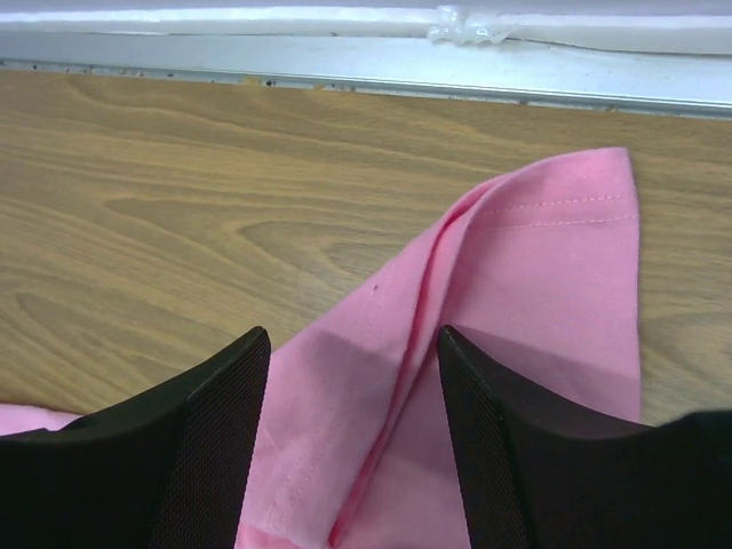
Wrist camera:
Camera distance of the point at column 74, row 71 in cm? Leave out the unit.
28.0
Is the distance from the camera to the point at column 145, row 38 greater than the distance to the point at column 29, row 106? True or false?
False.
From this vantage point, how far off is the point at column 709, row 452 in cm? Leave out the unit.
3.4
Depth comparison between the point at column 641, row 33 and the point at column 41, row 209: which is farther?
point at column 41, row 209
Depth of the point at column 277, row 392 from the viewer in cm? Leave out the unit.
17.6
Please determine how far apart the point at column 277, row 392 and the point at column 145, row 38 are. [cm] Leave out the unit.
21.5
